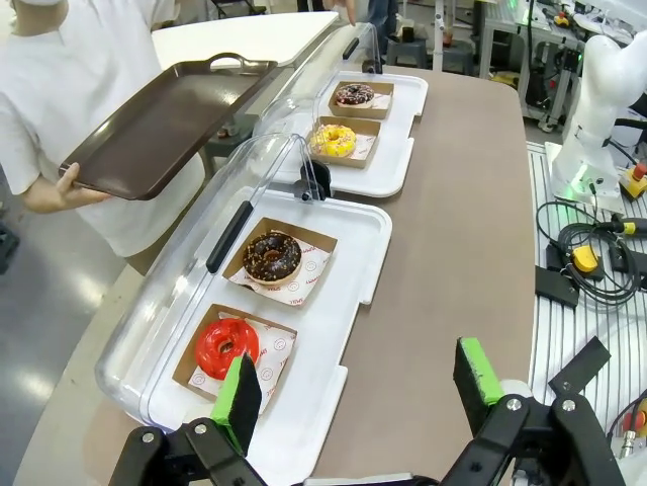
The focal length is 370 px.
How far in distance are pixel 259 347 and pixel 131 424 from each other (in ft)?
0.768

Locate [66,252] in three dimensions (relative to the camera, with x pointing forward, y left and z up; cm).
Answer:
(190.4, 160.0, -3.3)

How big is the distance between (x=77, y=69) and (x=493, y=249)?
0.760 m

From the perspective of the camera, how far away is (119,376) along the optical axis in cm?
32.4

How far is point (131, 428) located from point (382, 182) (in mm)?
596

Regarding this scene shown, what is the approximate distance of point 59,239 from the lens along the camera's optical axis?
199.2 cm

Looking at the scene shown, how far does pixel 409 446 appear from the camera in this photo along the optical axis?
1.336ft

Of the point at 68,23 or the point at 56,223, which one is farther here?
the point at 56,223

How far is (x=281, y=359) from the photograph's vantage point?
0.487 m

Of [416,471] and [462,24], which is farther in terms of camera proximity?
[462,24]

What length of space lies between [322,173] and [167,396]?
43.7 cm

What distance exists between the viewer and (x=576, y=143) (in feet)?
2.394

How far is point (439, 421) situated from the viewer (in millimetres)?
421

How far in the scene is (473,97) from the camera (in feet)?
2.773

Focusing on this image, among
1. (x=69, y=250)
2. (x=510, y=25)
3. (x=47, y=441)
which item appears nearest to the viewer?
(x=47, y=441)

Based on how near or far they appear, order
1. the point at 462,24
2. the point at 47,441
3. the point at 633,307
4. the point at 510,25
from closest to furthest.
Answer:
the point at 633,307 → the point at 47,441 → the point at 510,25 → the point at 462,24

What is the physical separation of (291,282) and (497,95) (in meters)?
0.749

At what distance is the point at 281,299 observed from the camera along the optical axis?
535 millimetres

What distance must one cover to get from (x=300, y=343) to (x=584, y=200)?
2.624 feet

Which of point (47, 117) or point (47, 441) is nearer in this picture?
point (47, 117)

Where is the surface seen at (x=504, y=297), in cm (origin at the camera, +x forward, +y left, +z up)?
(51.5, -28.2, -7.7)

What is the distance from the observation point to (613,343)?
0.561m

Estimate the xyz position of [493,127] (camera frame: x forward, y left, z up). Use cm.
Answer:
(76.4, -40.3, 28.1)
